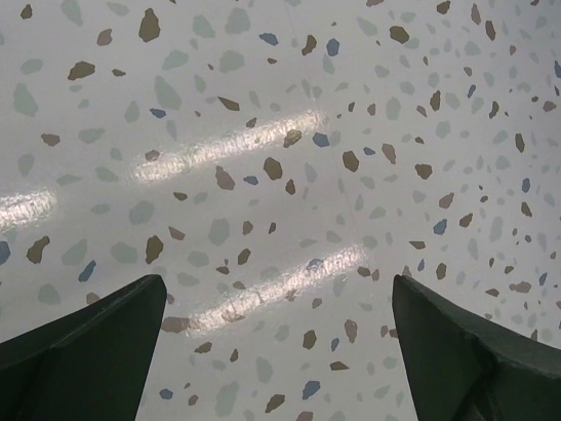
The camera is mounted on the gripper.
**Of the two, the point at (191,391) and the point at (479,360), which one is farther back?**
The point at (191,391).

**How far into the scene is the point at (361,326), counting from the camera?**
34.8 centimeters.

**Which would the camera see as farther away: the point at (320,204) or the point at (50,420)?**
The point at (320,204).

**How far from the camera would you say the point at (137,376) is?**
12.3 centimeters.

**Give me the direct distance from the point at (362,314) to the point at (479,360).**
28.1 centimeters.

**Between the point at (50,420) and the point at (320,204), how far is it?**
27.4 centimeters.

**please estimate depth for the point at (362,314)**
34.9 centimeters.

